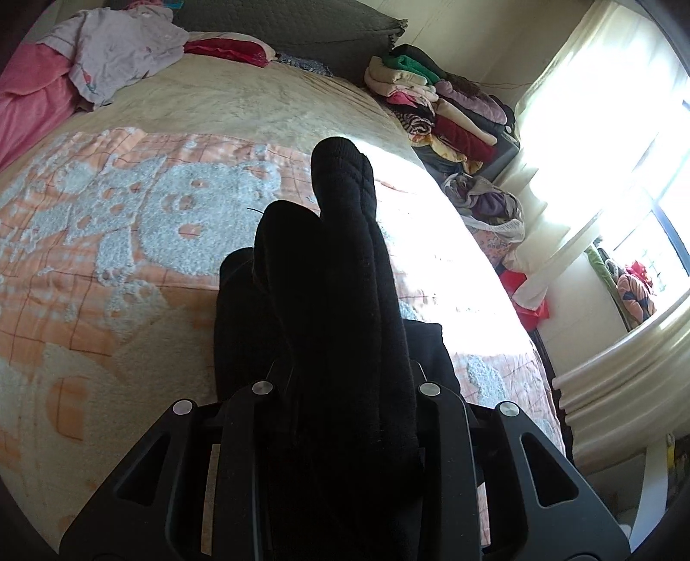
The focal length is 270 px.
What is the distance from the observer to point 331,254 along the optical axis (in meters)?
0.10

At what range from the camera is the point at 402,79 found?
3.869 ft

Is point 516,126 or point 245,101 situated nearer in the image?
point 245,101

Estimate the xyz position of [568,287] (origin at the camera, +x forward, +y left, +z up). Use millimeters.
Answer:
(1144, -1310, -72)

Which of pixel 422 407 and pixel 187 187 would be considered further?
pixel 187 187

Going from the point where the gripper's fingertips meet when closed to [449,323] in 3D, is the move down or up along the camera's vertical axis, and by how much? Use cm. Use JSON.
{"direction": "down", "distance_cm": 3.5}

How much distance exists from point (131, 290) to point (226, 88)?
0.70m

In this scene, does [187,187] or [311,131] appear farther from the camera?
[311,131]

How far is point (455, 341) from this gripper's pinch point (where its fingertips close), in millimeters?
267

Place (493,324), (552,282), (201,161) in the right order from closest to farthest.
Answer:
(201,161), (493,324), (552,282)

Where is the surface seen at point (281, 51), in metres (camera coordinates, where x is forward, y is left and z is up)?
(1.173, 0.387, 1.384)

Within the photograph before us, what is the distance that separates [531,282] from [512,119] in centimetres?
121.7

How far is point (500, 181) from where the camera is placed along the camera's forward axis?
4.951 ft

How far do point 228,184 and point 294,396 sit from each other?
0.33 metres

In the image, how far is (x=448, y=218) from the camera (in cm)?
60.0

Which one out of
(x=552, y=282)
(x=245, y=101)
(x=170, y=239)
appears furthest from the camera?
(x=552, y=282)

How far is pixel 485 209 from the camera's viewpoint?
126.9 cm

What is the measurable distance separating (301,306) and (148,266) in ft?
0.70

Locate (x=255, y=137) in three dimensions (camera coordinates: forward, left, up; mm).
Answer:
(449, 173, 268)

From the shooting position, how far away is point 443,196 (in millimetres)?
679

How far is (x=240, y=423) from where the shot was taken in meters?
0.06

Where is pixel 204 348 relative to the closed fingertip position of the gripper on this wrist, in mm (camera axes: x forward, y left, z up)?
(66, 118, -27)

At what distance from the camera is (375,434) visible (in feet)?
0.21

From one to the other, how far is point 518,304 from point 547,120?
1285 mm

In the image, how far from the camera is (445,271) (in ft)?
1.44

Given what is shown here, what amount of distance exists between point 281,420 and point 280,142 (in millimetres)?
526

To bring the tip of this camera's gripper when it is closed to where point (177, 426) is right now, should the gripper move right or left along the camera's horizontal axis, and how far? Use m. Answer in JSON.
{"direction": "left", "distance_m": 0.047}
